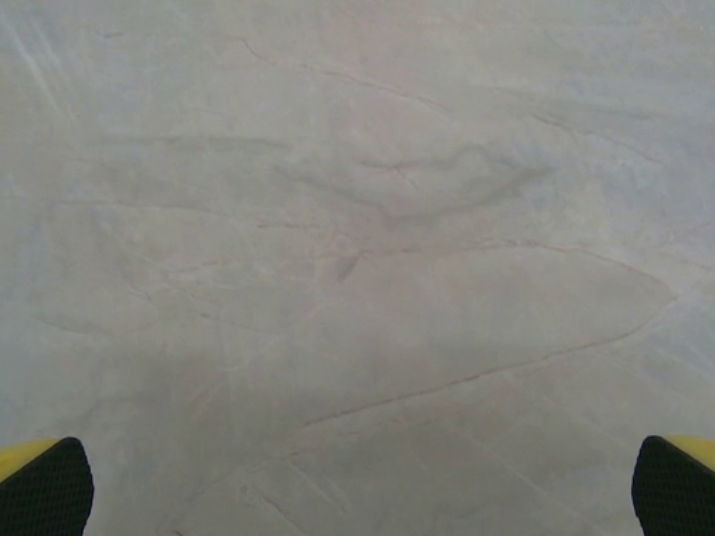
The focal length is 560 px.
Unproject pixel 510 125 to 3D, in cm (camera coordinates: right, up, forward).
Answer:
(6.0, 5.6, 21.8)

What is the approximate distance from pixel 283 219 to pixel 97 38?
0.151 metres

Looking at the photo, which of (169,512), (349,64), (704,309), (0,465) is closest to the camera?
(0,465)

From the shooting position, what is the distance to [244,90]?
236 mm

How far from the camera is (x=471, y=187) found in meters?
0.200

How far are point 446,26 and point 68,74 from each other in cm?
17.4

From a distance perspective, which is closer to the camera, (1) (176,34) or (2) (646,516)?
(2) (646,516)

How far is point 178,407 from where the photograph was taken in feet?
0.511

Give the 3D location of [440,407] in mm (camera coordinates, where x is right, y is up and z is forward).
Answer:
(23, -38, 154)

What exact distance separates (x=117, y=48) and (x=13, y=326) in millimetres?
147

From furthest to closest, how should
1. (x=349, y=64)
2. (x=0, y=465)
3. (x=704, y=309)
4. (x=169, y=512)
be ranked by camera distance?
(x=349, y=64) → (x=704, y=309) → (x=169, y=512) → (x=0, y=465)

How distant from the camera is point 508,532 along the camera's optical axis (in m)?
0.135

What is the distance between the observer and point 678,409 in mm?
151

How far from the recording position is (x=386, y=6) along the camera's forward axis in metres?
0.270

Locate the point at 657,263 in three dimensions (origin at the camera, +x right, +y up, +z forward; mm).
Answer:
(97, 2, 179)

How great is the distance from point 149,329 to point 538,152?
0.495 ft

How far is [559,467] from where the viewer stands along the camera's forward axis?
14.3 cm

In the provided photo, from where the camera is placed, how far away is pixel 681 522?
0.269ft

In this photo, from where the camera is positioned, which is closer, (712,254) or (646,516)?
(646,516)

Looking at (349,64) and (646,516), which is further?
(349,64)

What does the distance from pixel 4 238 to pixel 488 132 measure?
0.594 feet

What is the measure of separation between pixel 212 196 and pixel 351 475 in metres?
0.110

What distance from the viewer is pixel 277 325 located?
0.170 meters
